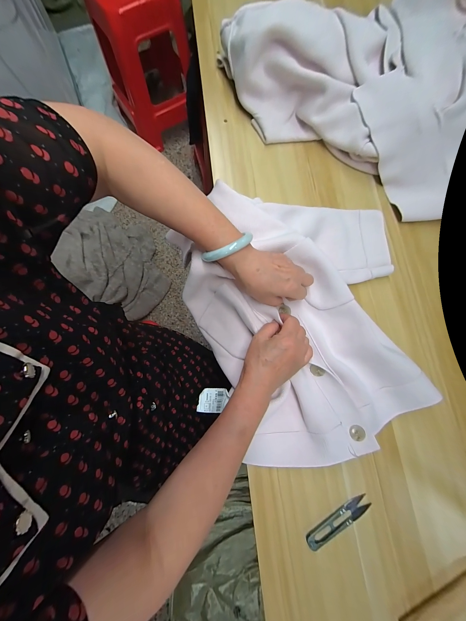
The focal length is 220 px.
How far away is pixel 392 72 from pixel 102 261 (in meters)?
1.051

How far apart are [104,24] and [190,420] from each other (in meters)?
1.565

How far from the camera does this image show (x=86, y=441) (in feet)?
0.667

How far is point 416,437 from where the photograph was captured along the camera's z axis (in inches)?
13.26

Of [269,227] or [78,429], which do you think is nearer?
[78,429]

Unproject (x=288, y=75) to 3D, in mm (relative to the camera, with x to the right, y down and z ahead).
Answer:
(101, -431, 398)

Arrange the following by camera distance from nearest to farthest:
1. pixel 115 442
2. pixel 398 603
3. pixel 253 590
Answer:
pixel 115 442 → pixel 398 603 → pixel 253 590

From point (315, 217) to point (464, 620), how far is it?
23.89 inches

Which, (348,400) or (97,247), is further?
(97,247)

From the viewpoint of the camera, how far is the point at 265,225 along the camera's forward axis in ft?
1.051

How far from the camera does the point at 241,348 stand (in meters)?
0.333

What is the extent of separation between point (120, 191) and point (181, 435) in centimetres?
41.6

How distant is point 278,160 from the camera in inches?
17.13

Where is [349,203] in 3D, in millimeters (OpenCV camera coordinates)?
(228, -209, 423)

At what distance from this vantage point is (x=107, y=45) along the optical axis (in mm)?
974

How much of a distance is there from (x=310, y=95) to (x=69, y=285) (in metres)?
0.521

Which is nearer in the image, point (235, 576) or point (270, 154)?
point (270, 154)

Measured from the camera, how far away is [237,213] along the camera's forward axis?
0.318 metres

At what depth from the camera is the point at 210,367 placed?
0.491 meters

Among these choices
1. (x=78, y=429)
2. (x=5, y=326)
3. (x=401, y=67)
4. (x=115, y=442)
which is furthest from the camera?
(x=401, y=67)

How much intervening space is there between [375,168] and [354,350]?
1.178ft

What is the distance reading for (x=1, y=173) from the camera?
14.7cm

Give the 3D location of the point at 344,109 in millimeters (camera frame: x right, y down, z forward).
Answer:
(202, -365, 395)
